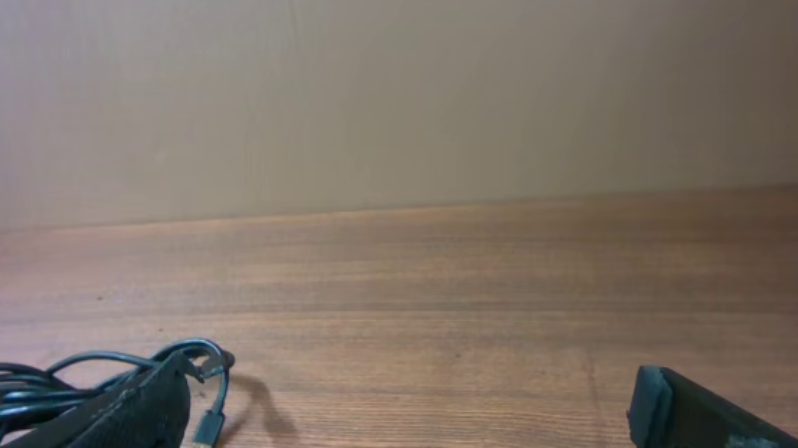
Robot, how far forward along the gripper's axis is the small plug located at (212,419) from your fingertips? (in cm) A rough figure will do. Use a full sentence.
Along where the gripper points, the separation between its tips and the small plug located at (212,419) is 17 cm.
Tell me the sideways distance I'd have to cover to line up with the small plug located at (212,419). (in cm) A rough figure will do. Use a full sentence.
The arm's lateral step to align the jaws with the small plug located at (212,419) is 15 cm left.
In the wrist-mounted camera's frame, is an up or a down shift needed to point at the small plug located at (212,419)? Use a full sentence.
From the wrist cam's viewpoint, getting the tool on the small plug located at (212,419) means going down.
